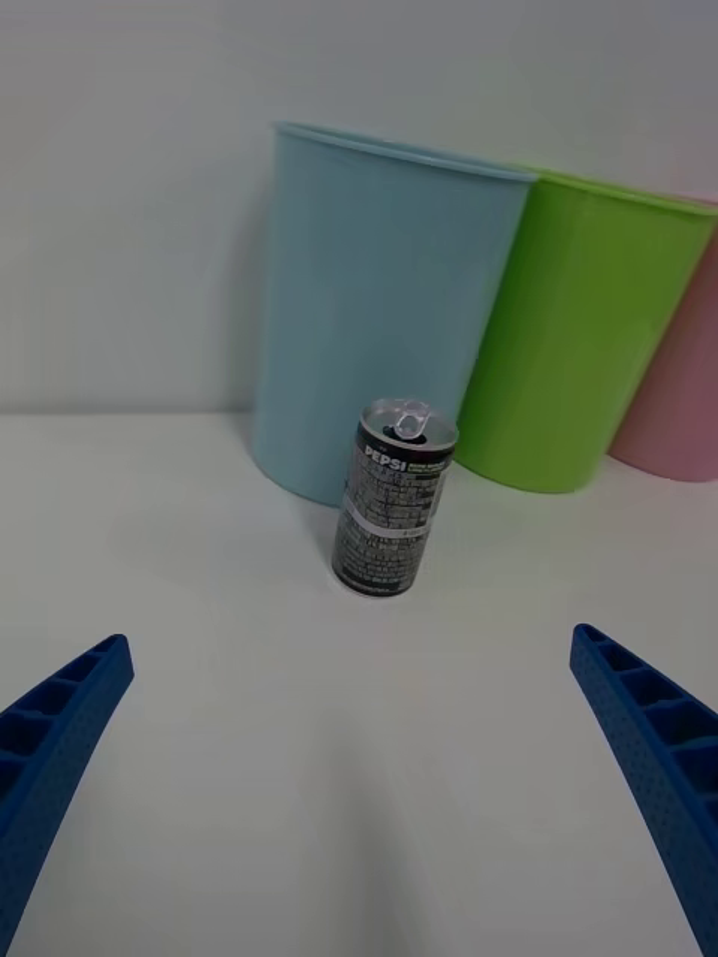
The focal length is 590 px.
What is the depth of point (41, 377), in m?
0.436
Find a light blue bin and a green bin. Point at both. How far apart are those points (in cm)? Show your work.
Light blue bin: pixel (374, 299), depth: about 33.6 cm
Green bin: pixel (584, 352), depth: about 41.6 cm
Difference across the image: about 15.2 cm
Depth difference = 41.6 - 33.6 = 8.0 cm
Distance = sqrt(difference across the image^2 + depth difference^2) = sqrt(15.2^2 + 8.0^2) = 17.2 cm
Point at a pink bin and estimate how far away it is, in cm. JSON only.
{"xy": [673, 389], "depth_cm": 50.6}
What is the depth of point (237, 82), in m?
0.378
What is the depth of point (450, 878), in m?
0.210
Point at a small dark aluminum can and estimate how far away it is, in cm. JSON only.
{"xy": [392, 500], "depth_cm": 30.3}
